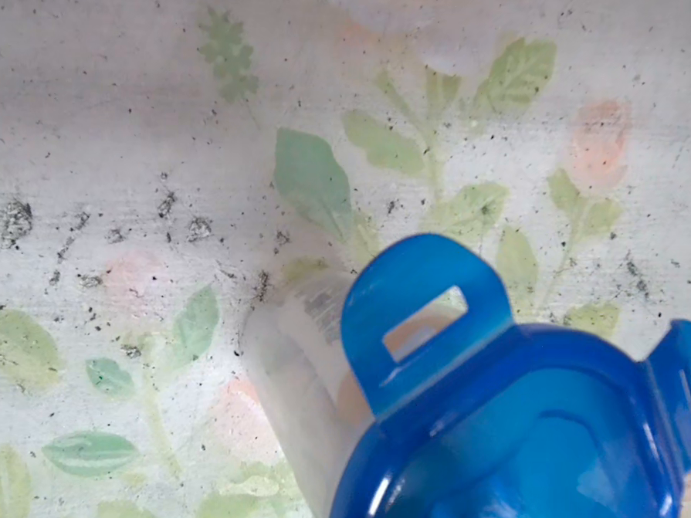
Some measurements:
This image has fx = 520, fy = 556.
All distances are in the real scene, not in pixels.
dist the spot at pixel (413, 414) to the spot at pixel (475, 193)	180 millimetres
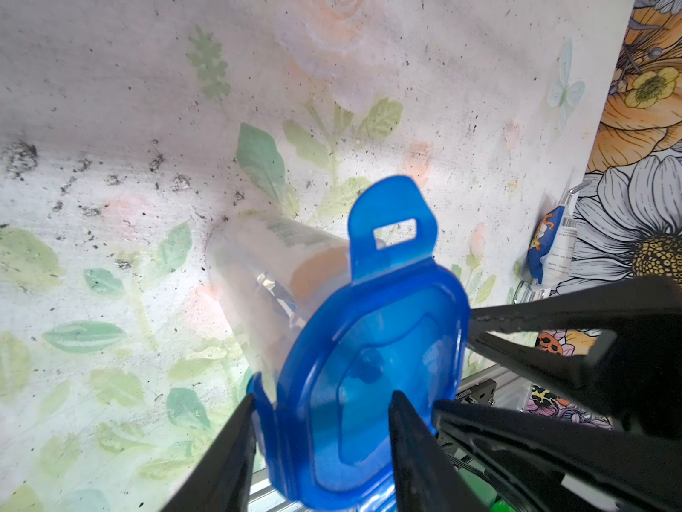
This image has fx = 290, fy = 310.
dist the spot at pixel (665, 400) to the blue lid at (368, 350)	137 millimetres
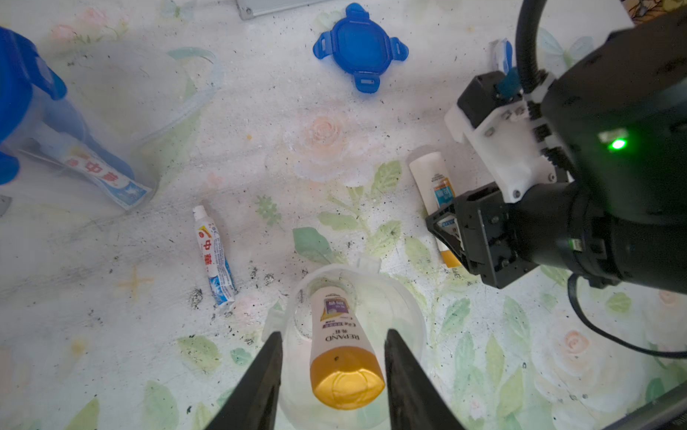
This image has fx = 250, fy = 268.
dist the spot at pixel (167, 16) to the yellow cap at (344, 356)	411 millimetres
